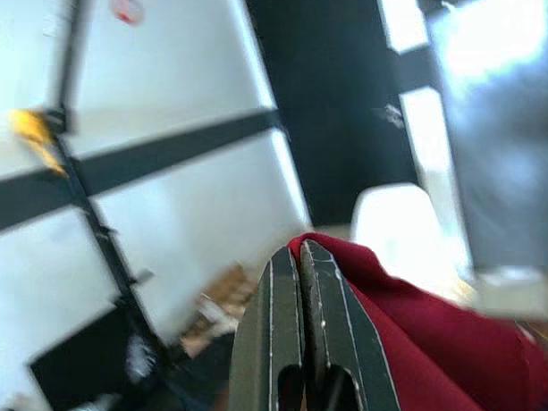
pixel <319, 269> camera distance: 8.6 centimeters.
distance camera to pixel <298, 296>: 8.0 centimeters.
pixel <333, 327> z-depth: 7.2 centimeters.
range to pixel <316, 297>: 7.9 centimeters.
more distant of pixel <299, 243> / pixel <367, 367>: Pixel <299, 243>.
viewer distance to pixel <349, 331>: 7.1 centimeters.
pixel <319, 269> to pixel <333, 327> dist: 1.7 centimeters.
